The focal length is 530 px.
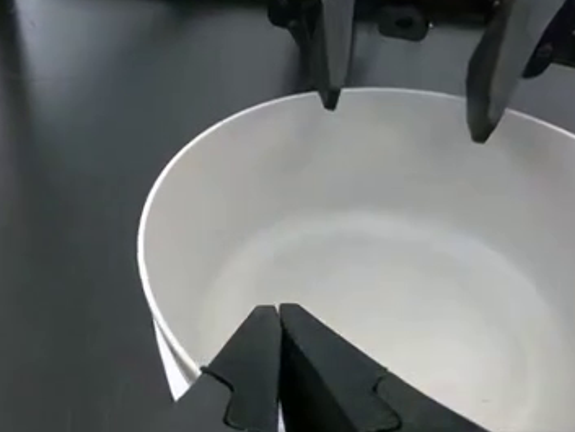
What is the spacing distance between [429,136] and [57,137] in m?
0.267

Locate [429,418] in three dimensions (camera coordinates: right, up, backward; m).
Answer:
(0.016, -0.023, -0.063)

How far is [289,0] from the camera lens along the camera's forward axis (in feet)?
0.727

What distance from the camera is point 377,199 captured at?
0.230 meters

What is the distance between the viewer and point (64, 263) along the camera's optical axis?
0.293 m

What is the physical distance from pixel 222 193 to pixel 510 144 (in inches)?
4.28

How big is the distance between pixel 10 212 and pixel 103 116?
10.9 centimetres

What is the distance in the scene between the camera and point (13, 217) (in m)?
0.312

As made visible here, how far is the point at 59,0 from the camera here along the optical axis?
50.2 cm

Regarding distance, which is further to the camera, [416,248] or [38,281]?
[38,281]

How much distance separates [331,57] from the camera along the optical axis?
0.595 ft

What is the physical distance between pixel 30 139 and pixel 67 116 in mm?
35

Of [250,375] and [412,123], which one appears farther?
[412,123]

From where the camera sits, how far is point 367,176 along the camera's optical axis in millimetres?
227

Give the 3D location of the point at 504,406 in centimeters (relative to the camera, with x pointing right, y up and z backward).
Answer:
(7.4, -6.6, -19.1)

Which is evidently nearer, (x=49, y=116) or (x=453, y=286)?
(x=453, y=286)

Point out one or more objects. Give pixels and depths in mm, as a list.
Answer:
- top bowl (417, 299): 221 mm

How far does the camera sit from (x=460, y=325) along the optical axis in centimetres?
21.3
